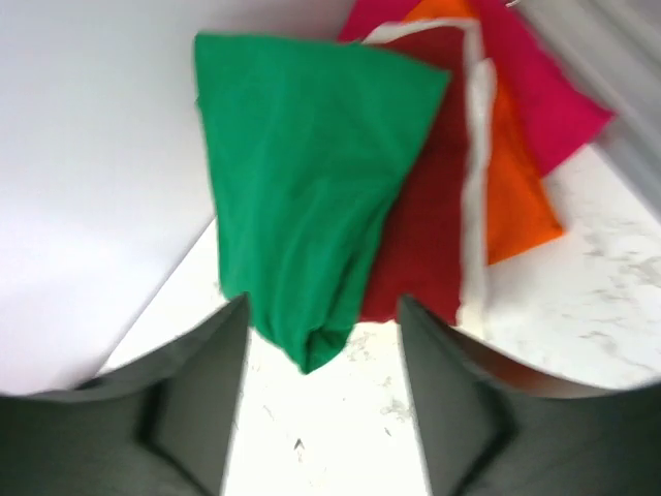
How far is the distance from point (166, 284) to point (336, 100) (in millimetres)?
517

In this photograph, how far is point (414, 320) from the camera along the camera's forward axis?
0.120m

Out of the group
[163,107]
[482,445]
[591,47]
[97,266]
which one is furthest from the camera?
[97,266]

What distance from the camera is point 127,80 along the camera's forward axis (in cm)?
33.1

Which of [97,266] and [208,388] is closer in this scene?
[208,388]

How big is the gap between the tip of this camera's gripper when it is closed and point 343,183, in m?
0.115

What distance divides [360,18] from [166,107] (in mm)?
194

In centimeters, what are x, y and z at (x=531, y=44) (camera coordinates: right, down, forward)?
(13.8, -13.9, 27.2)

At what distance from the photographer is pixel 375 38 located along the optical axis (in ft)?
0.858

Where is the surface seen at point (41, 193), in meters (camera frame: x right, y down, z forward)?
(-0.283, -0.055, 0.395)

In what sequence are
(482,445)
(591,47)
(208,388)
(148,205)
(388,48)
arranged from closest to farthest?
1. (482,445)
2. (208,388)
3. (388,48)
4. (591,47)
5. (148,205)

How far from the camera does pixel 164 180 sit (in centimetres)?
46.1

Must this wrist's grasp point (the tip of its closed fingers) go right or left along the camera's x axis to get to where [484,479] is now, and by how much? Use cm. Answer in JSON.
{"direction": "right", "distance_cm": 2.9}

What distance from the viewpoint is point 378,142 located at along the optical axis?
0.246 m

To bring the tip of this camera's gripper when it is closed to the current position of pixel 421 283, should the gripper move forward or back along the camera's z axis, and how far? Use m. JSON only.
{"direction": "forward", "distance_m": 0.096}

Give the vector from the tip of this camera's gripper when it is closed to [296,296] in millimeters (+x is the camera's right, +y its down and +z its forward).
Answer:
(-18, 9, 107)

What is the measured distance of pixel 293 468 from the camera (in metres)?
0.473

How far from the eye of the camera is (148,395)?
0.216ft

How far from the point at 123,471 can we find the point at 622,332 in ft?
0.993

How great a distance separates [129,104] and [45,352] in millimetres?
574

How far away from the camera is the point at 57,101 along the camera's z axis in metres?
0.320

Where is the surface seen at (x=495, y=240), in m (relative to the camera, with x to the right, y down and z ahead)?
(0.119, -0.006, 0.287)

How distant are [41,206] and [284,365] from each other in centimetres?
31.0

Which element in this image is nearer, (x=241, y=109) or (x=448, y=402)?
(x=448, y=402)

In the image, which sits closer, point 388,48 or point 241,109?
point 388,48

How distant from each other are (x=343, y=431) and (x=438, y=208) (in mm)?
284

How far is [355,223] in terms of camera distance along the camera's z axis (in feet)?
0.768
